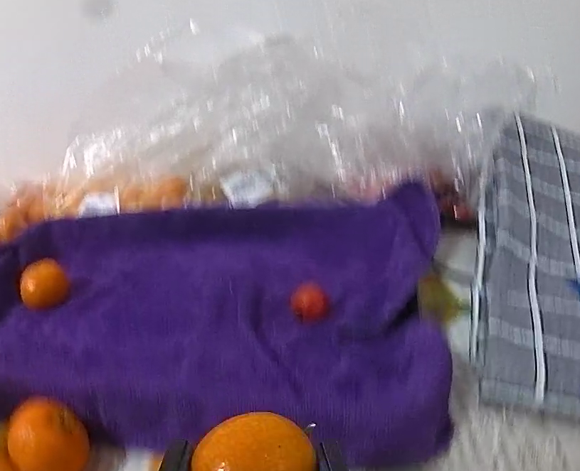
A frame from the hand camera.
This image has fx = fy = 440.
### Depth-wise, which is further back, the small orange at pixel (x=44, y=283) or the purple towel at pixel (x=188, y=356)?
The small orange

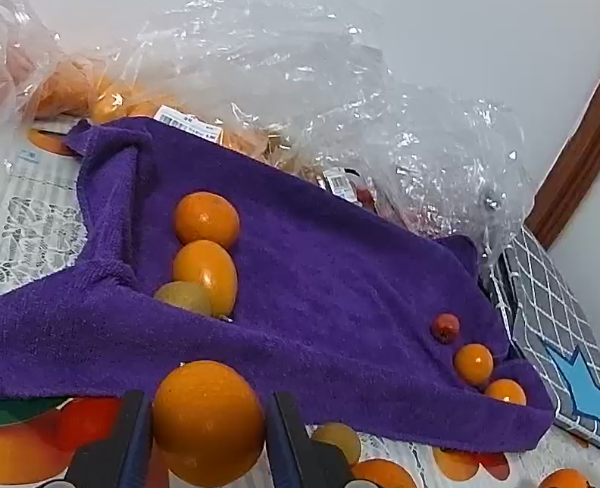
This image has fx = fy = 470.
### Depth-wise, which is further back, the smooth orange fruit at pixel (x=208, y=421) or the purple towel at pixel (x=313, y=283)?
The purple towel

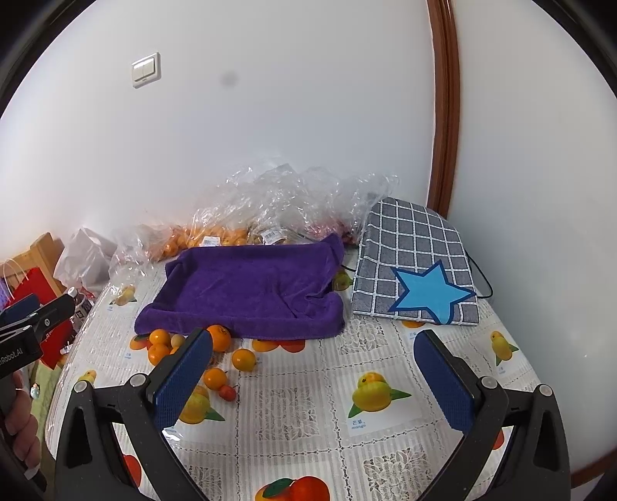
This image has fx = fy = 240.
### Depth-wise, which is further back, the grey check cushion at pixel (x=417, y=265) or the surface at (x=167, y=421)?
The grey check cushion at pixel (x=417, y=265)

